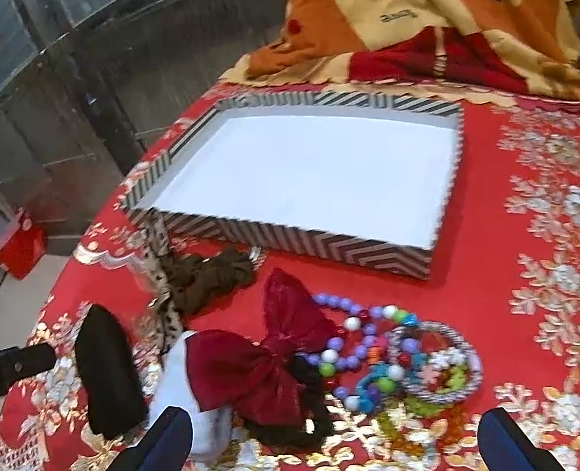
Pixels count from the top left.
What's the camera's distance to the striped tray located at (280, 239) in metres?
=> 0.283m
Checking: how far is pixel (353, 399) from my camera right now in metres?
=> 0.194m
Measured from the camera, is the dark red bow located at (258, 364) farther than pixel (81, 159)?
=> No
Now find how far the dark red bow located at (258, 364) is from pixel (548, 123). In metres, please.
=> 0.465m
